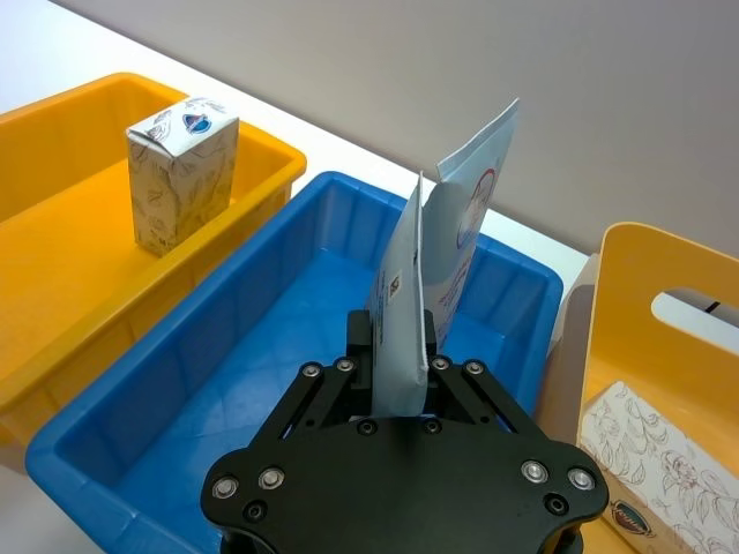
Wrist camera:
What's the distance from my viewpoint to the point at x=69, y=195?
About 34.8 centimetres
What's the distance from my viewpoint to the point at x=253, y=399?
About 27.1 centimetres
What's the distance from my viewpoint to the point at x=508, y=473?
About 10.8 centimetres
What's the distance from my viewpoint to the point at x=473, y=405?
About 13.8 centimetres
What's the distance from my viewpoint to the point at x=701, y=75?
About 27.8 centimetres
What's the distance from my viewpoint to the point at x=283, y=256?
About 30.6 centimetres
